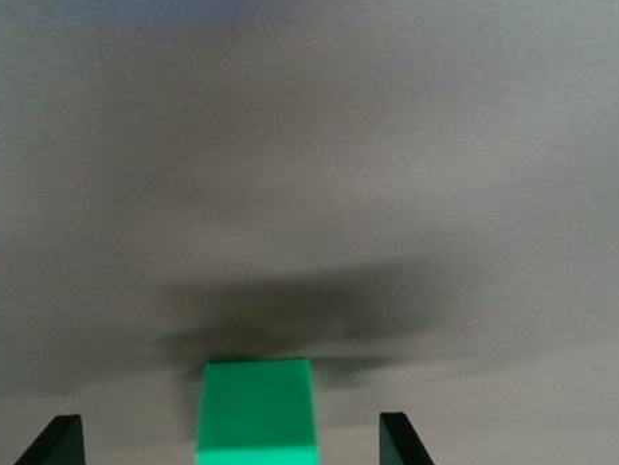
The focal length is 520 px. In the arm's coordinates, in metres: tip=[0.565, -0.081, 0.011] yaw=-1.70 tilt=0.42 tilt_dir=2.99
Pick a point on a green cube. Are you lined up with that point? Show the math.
Green cube: pixel (258, 458)
Going straight down, the gripper lands at: (232, 422)
Error right in the image ≈ 0.008 m
Error up in the image ≈ 0.001 m
Image right, in the arm's axes = (cos(yaw), sin(yaw)) = (cos(-1.70), sin(-1.70)) = (-0.129, -0.992)
Image up, in the arm's axes = (-sin(yaw), cos(yaw)) = (0.992, -0.129)
Move = error right * image right + error up * image up = 0.008 * (-0.129, -0.992) + 0.001 * (0.992, -0.129) = (0.000, -0.008) m
New position = tip + move = (0.565, -0.081) + (0.000, -0.008) = (0.565, -0.089) m
Distance to move = sqrt(0.000^2 + (-0.008)^2) = 0.008 m
Lined up (within 0.02 m)? 0.008 < 0.02, so yes
